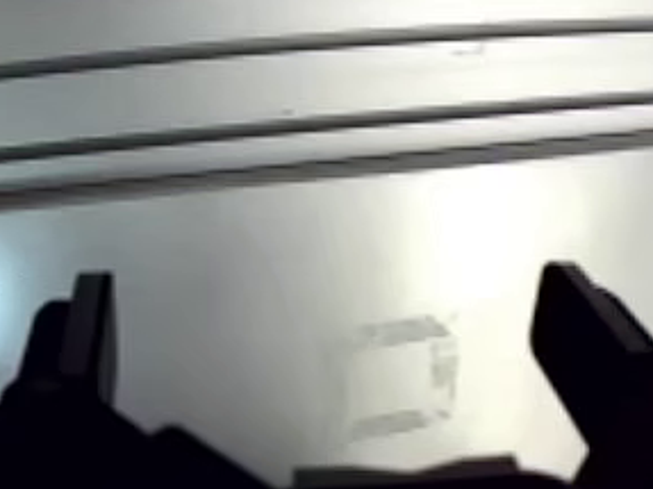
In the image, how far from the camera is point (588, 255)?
0.594m

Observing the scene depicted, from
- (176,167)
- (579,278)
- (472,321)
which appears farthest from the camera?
(472,321)

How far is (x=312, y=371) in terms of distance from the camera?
58.9 cm

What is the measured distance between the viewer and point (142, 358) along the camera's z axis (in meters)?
0.559

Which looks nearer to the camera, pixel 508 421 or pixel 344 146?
pixel 344 146

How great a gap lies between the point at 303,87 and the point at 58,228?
0.545 ft

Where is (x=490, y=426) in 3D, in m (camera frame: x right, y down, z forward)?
(0.127, 0.138, 0.650)

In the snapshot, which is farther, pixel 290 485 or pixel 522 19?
pixel 290 485

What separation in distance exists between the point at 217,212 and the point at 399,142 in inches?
4.67

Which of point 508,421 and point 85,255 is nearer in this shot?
point 85,255

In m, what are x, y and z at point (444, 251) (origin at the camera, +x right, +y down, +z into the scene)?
(0.077, 0.005, 0.566)

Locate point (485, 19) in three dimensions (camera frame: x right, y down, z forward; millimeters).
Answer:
(97, -132, 504)

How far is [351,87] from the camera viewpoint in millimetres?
506

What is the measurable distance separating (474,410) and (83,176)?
0.333m

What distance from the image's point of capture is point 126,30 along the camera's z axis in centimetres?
46.0

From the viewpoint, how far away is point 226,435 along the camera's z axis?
0.600 meters

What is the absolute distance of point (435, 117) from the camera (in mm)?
531

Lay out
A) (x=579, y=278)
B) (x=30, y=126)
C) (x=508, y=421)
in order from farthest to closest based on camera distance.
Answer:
(x=508, y=421) > (x=30, y=126) > (x=579, y=278)

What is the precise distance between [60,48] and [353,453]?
35.7cm

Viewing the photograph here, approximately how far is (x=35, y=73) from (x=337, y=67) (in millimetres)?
173

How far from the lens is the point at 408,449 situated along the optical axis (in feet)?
2.111

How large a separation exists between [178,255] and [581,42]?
285 mm

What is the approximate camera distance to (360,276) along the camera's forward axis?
1.838 ft
